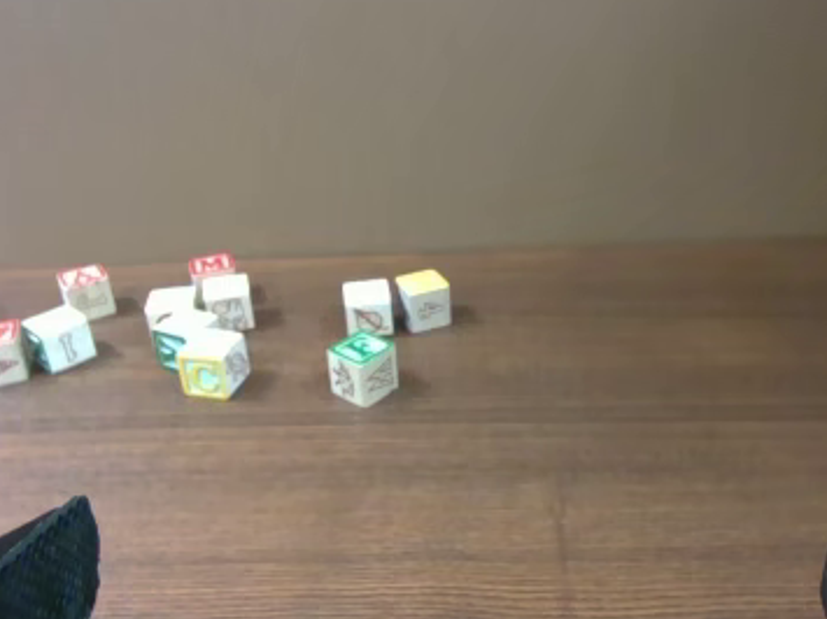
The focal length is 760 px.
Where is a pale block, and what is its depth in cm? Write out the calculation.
Position in the image: (362, 357)
Endpoints: (357, 334), (369, 405)
Size in pixels = sqrt((369 - 357)**2 + (405 - 334)**2) = 72 px
Physical size ~ 4.2 cm
Depth = focal length * physical size / size in pixels = 760 * 4.2 / 72 = 44.3 cm
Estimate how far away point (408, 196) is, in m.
0.621
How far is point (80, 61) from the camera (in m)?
0.566
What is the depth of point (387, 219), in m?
0.630
